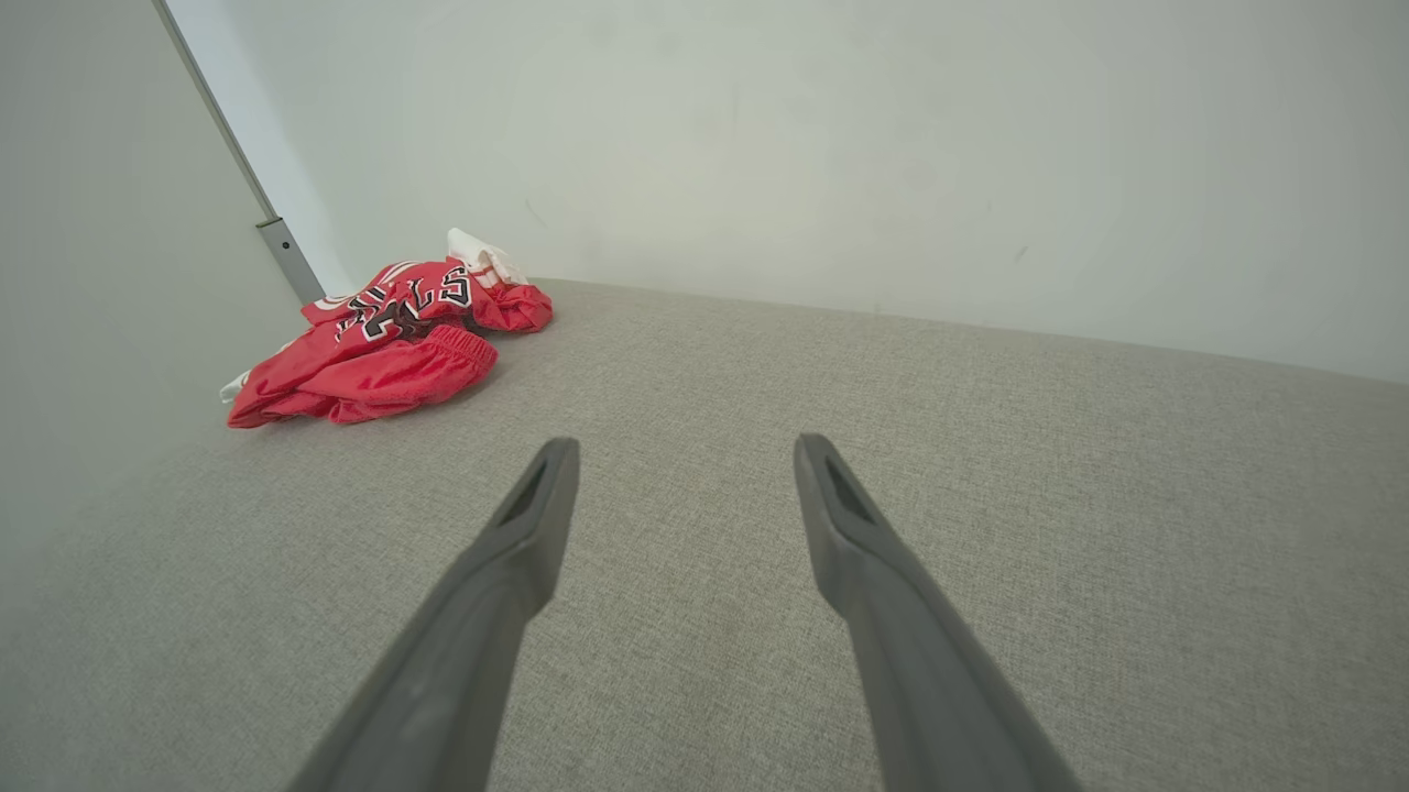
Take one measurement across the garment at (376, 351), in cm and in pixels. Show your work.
True size ≈ 22.9 cm
Edges: (232, 426), (522, 276)
Size in pixels = √((522 - 232)² + (426 - 276)²) = 326 px
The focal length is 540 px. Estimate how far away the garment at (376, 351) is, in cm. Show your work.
Distance from the camera = focal length · true size / size in pixels = 540 · 22.9 / 326 = 37.9 cm
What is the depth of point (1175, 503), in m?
0.215
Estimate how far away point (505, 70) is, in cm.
61.8
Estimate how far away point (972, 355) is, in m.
0.328
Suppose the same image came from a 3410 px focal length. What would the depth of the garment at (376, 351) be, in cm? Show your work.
Distance from the camera = focal length · true size / size in pixels = 3410 · 22.9 / 326 = 239.5 cm
